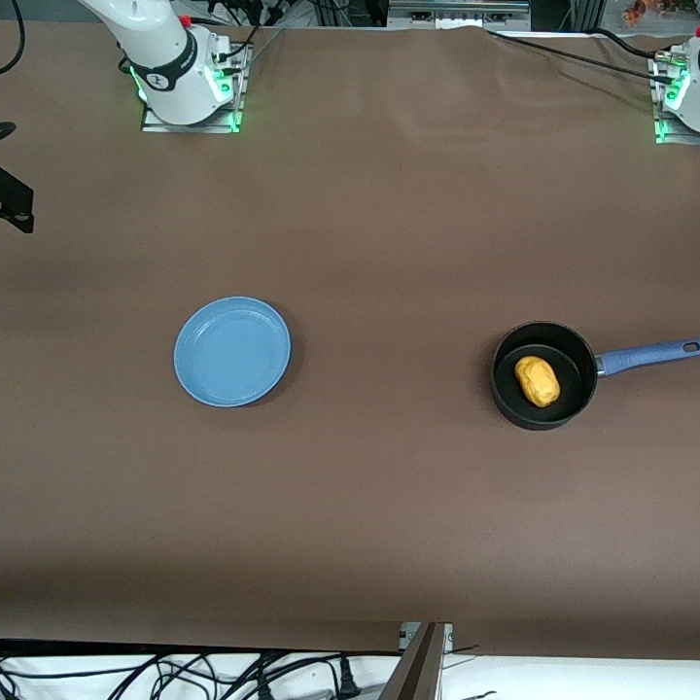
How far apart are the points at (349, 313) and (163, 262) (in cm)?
36.0
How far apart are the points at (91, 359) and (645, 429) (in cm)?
95.7
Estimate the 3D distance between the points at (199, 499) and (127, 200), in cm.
59.3
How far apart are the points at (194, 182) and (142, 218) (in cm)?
11.9
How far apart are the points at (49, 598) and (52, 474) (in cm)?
19.1
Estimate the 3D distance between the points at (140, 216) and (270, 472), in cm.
55.6
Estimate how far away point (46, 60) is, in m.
1.310
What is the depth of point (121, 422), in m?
1.067
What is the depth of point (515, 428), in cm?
106.0
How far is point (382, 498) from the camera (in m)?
1.029
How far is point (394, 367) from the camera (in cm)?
110.1
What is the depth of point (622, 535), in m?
1.009
